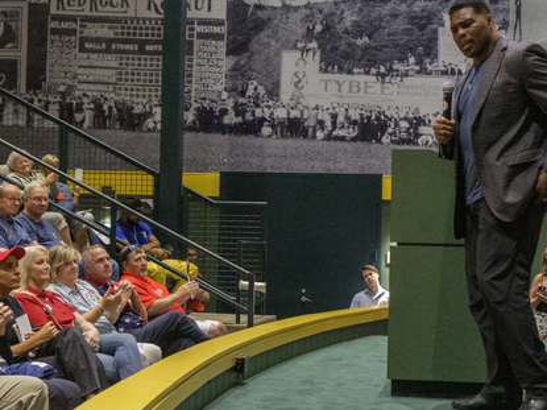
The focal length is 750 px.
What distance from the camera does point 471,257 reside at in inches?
99.1

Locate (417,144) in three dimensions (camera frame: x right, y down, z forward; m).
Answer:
(1.86, -0.79, 9.63)

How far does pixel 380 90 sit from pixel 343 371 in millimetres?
6818

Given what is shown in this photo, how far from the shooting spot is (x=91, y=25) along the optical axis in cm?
990

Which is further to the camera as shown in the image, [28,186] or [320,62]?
[320,62]

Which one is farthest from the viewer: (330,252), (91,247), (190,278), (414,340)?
(330,252)

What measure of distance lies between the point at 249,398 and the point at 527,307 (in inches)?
41.4

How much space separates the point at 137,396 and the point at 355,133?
7.90m

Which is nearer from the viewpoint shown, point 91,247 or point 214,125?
point 91,247

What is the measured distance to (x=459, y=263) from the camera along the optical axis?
2778 millimetres

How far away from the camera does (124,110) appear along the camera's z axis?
979 cm

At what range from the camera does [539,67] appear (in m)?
2.36

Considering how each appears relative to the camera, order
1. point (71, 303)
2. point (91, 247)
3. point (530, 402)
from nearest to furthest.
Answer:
point (530, 402)
point (71, 303)
point (91, 247)

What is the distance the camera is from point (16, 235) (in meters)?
4.70

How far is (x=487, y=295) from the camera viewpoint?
235 cm

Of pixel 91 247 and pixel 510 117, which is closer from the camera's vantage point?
pixel 510 117

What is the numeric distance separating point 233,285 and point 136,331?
3280 millimetres

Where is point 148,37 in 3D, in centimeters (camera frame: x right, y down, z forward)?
(-161, -216, 981)

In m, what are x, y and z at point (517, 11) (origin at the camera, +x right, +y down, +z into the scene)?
(3.01, -2.39, 9.13)

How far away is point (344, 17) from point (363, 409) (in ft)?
26.0

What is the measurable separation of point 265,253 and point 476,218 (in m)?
4.82

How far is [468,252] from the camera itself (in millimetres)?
2544

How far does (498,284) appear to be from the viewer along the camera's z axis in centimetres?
232
